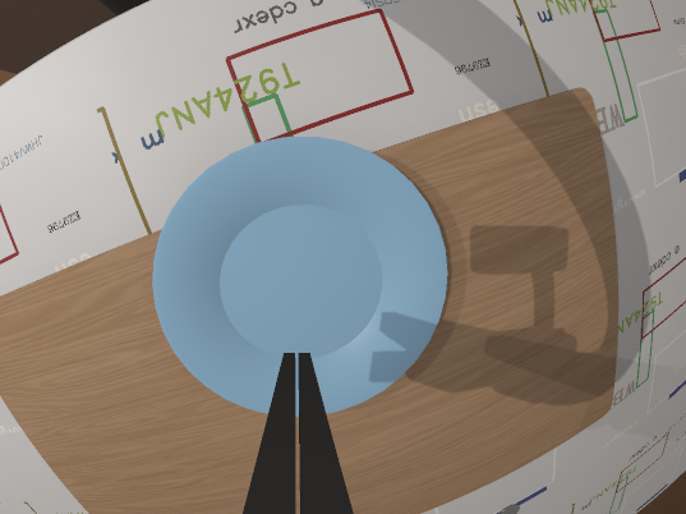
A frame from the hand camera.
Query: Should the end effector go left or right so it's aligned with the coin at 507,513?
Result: Right.
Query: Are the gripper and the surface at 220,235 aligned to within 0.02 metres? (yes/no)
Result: No.
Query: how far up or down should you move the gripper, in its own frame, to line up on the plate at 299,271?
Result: Up: 0.006 metres.
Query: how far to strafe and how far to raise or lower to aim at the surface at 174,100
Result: Left: 0.065 metres and up: 0.099 metres.
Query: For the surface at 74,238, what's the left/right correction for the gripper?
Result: Left: 0.131 metres.
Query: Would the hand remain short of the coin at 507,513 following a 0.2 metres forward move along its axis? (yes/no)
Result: No.
